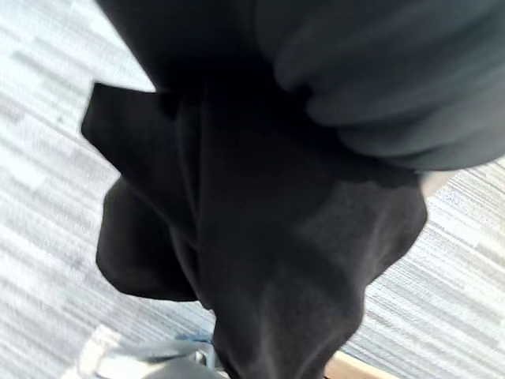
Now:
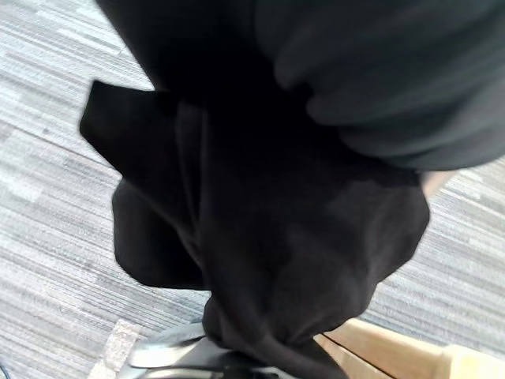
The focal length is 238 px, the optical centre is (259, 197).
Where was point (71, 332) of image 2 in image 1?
[47, 332]
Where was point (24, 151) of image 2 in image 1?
[34, 136]
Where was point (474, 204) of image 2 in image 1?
[471, 251]
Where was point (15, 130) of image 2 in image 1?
[29, 114]
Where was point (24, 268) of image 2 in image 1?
[11, 257]
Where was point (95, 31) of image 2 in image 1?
hidden
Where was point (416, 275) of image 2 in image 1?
[410, 317]
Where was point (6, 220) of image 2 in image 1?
[2, 204]
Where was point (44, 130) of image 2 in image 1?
[58, 119]
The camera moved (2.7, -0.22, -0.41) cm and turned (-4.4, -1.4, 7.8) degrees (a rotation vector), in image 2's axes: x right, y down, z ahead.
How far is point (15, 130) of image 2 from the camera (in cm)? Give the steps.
Same point in image 1: (29, 114)
Lens distortion: small
With the camera's turn undone = (29, 114) rotated by (4.4, 1.4, -7.8) degrees = (24, 127)
Disparity in x = 24 - 15 = 9 px, too small to triangulate
Depth ~ 59.5 cm
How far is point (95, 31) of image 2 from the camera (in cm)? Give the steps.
Same point in image 1: hidden, so can't triangulate
Depth ~ 73.4 cm
